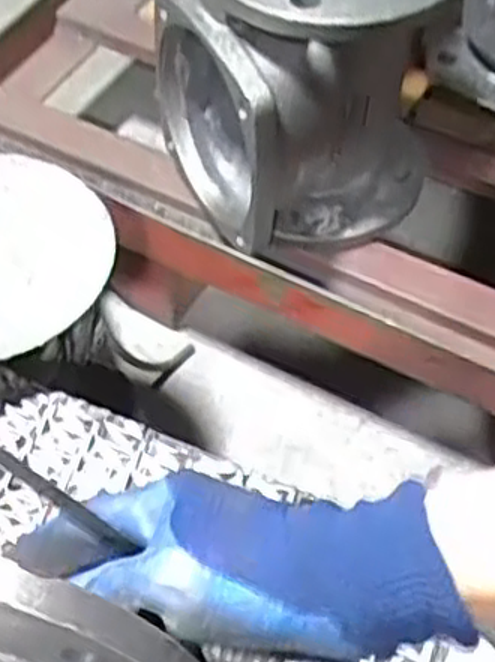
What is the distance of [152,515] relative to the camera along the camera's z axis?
0.344m

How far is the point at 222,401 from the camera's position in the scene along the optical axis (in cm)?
79.6

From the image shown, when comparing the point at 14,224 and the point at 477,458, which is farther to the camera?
the point at 477,458

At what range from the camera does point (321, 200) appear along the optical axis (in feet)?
2.405

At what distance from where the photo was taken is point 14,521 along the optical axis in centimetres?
51.0

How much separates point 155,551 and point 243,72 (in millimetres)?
366

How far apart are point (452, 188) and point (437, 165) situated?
0.133 ft

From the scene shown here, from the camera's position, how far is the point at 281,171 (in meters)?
0.650

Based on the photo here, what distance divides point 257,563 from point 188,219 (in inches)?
19.40

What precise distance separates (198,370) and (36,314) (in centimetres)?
28.3

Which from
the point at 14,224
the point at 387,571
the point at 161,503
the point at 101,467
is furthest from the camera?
the point at 14,224

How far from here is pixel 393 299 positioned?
72.8cm

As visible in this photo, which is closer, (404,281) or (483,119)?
(404,281)

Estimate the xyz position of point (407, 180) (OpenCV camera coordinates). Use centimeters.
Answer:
(12.8, -11.9, 78.6)

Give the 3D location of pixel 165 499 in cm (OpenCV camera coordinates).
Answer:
(-3.0, 6.1, 34.4)

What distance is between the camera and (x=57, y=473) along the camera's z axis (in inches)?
20.66

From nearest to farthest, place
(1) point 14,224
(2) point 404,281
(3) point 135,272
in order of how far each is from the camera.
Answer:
(1) point 14,224
(2) point 404,281
(3) point 135,272

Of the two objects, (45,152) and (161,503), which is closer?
(161,503)

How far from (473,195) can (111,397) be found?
36.6 centimetres

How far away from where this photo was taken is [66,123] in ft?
2.636

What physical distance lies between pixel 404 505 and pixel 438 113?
0.582m

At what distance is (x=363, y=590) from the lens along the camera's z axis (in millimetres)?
304

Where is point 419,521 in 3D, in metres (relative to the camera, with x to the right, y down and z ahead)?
(0.056, 0.062, 0.309)
